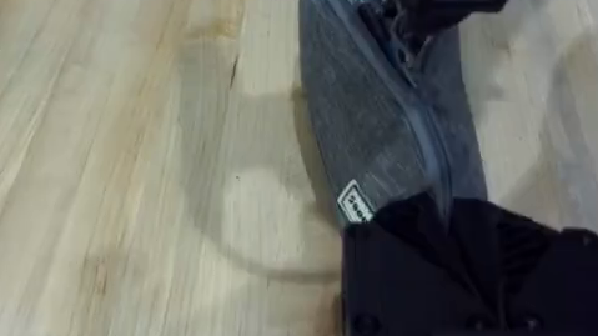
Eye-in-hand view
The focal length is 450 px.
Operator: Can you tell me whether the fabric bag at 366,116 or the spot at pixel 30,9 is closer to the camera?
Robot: The fabric bag at 366,116.
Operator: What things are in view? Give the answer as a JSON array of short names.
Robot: ["grey fabric pouch", "black gripper", "wooden surface"]
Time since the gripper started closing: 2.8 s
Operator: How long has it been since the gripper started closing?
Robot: It has been 2.8 seconds since the gripper started closing.
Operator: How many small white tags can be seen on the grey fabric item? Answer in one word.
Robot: One
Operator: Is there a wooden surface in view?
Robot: Yes, there is.
